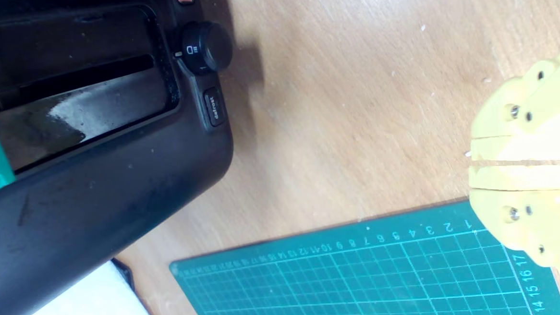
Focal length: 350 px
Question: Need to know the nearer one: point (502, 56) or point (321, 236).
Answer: Point (502, 56).

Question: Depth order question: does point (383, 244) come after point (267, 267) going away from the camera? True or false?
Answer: False.

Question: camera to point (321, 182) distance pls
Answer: Around 33.9 centimetres.

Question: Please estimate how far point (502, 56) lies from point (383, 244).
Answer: Around 17.8 centimetres.

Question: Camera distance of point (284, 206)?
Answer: Around 37.4 centimetres.

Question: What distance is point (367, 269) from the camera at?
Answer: Around 34.8 centimetres.

